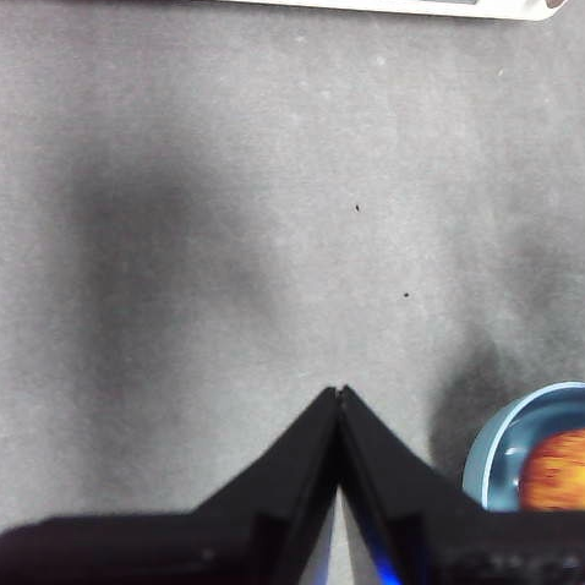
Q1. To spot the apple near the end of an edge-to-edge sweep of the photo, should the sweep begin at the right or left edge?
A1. left

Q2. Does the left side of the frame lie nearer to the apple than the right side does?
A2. no

